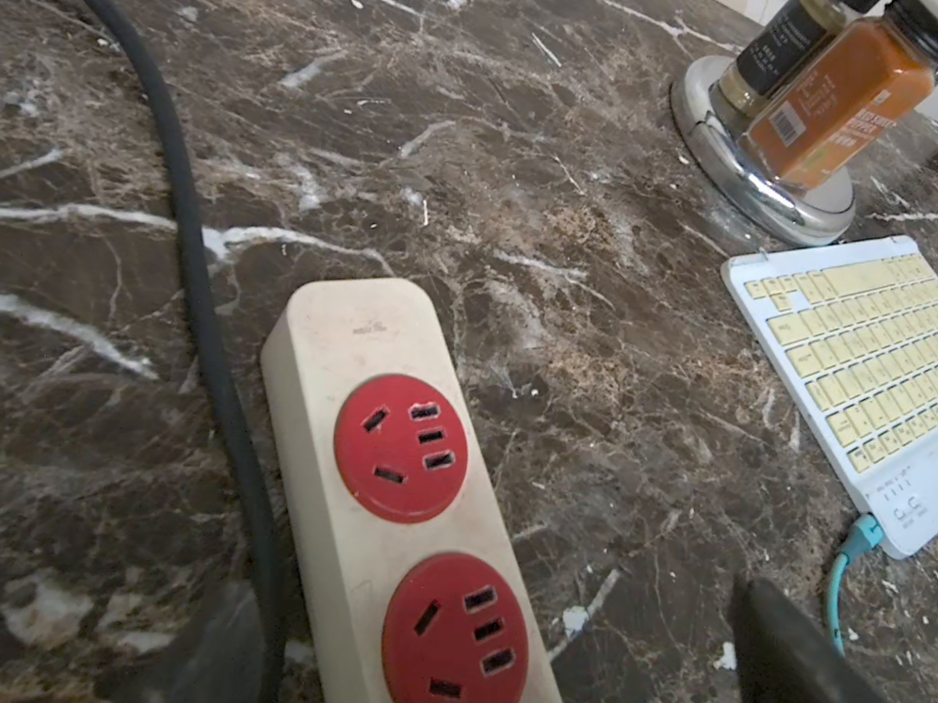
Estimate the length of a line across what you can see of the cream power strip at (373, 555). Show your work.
True size ~ 5.1 cm
Edge pixels: (301, 570), (506, 530)
Apparent size = sqrt((506 - 301)**2 + (570 - 530)**2) = 209 px
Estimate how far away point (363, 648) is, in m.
0.136
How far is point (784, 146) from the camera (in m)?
0.366
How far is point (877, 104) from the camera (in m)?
0.332
